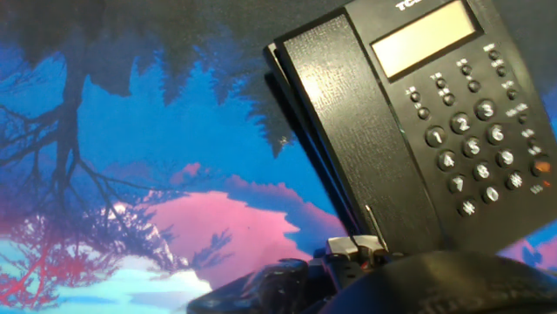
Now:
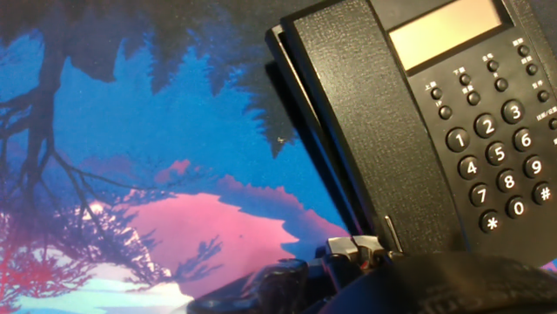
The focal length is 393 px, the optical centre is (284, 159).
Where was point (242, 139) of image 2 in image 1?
[246, 142]
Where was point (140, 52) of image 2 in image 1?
[152, 69]
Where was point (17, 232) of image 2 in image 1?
[52, 232]
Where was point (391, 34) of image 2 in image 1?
[374, 46]
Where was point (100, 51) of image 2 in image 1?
[116, 69]
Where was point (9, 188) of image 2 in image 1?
[42, 194]
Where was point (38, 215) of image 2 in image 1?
[70, 216]
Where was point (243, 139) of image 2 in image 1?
[246, 142]
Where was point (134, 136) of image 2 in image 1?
[150, 143]
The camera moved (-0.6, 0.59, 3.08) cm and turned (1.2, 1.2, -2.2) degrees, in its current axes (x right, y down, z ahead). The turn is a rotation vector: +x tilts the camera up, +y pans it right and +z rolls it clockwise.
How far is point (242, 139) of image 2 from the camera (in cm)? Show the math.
In image 1: (246, 142)
Lens distortion: small
Corrected for the turn = (246, 142) rotated by (-1.2, -1.2, 2.2) degrees = (238, 149)
Parallax in y = 149 - 139 = 10 px
Pixels from centre = 149 - 159 = -10 px
Depth = (focal length * move down - pixels from centre * move ahead) / parallax = (393 * 0.59 - (-10) * 3.08) / 10 = (231.87 - (-30.8)) / 10 = 262.67 / 10 = 26.3 cm
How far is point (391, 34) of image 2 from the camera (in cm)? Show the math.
In image 1: (374, 46)
Lens distortion: small
Corrected for the turn = (374, 46) rotated by (-1.2, -1.2, 2.2) degrees = (369, 59)
Parallax in y = 59 - 34 = 25 px
Pixels from centre = 59 - 159 = -100 px
Depth = (focal length * move down - pixels from centre * move ahead) / parallax = (393 * 0.59 - (-100) * 3.08) / 25 = (231.87 - (-308)) / 25 = 539.87 / 25 = 21.6 cm
